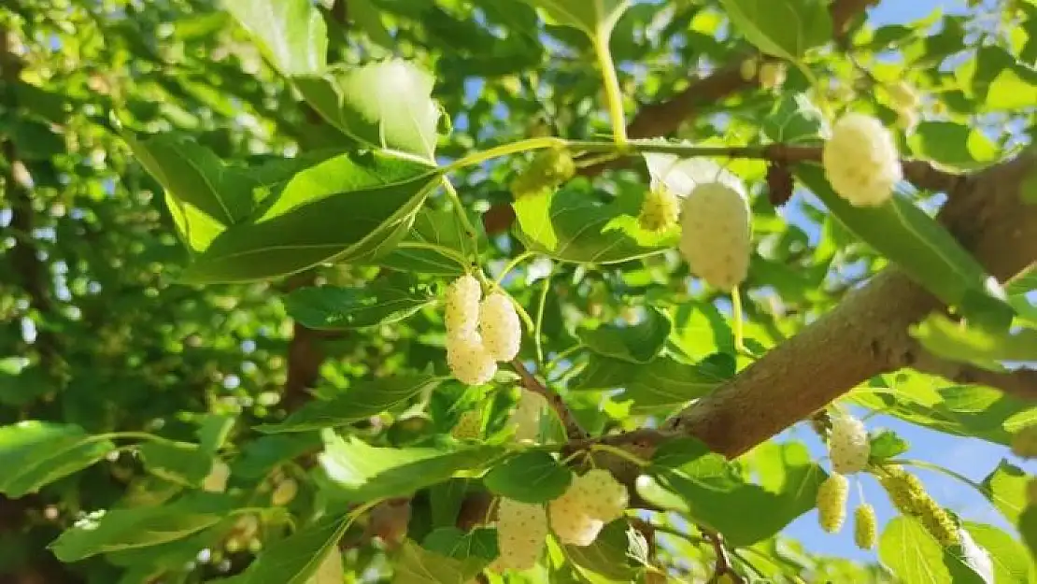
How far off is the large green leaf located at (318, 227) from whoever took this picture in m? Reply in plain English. The large green leaf located at (318, 227) sits about 0.352 m away.
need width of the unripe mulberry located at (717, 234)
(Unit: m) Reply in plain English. Around 0.017 m, I'd say.
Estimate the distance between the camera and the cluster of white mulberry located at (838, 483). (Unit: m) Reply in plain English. About 0.432 m.
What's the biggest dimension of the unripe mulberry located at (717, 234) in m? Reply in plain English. It's about 0.025 m long.
